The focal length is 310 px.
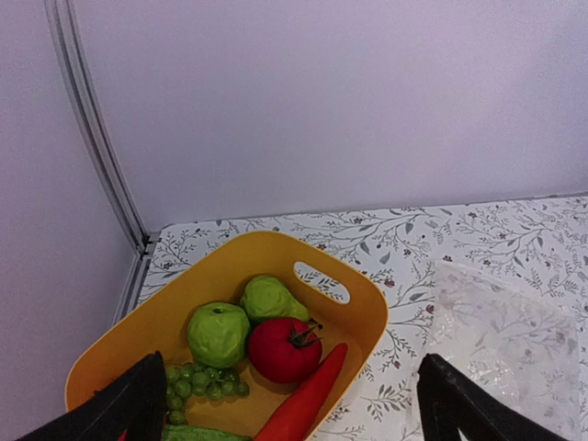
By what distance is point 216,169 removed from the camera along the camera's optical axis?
1.687 ft

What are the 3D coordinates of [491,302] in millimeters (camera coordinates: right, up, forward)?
(302, -130, 396)

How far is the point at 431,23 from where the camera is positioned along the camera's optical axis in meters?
0.376

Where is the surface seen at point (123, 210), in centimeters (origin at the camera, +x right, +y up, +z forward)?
(-31.1, 1.1, 52.6)

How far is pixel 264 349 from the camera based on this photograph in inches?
12.11

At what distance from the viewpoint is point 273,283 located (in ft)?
1.228

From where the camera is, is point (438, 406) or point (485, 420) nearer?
point (485, 420)

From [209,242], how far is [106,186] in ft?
0.695

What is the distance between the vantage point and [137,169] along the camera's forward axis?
0.499m

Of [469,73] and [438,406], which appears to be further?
[469,73]

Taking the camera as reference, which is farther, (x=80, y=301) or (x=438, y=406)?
(x=80, y=301)

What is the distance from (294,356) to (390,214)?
13.78 inches

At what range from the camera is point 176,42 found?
37.7 centimetres

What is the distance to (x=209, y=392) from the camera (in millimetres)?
305

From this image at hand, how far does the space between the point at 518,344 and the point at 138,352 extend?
0.493 m

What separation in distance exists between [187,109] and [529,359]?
62.0 cm

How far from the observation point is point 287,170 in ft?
1.727
